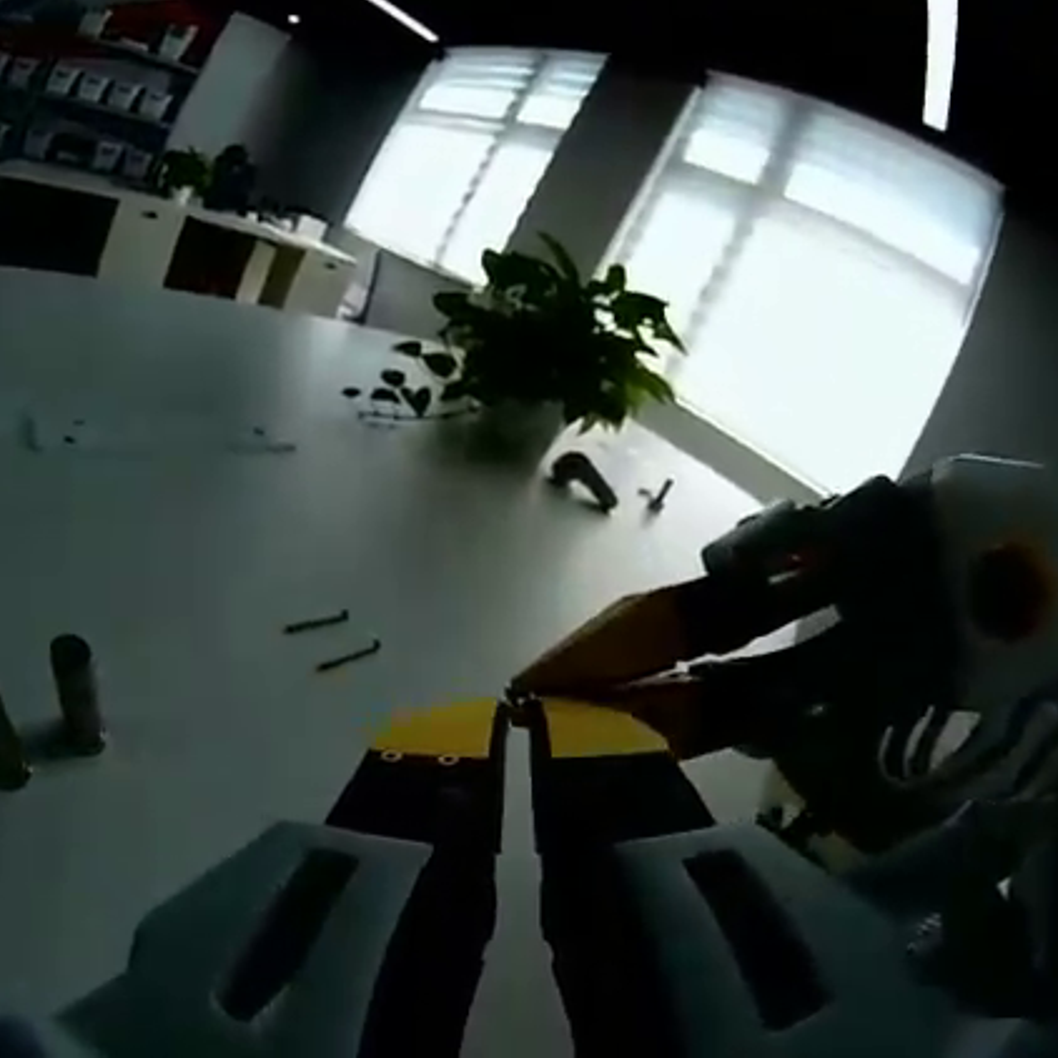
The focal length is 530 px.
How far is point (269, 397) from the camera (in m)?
0.63
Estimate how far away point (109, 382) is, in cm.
45.7
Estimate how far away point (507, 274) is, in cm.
81.2
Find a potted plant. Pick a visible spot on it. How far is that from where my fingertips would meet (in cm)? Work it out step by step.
Where the fingertips would meet: at (524, 717), depth ≈ 11.6 cm
Potted plant: at (547, 342), depth ≈ 81.4 cm
Forward = object depth - fingertip depth = 81.4 - 11.6 = 69.8 cm
Right of the fingertips ≈ 5.6 cm
Down from the fingertips ≈ -25.5 cm
Total distance = √(forward² + right² + down²) = √(69.8² + 5.6² + (-25.5)²) = 74.5 cm
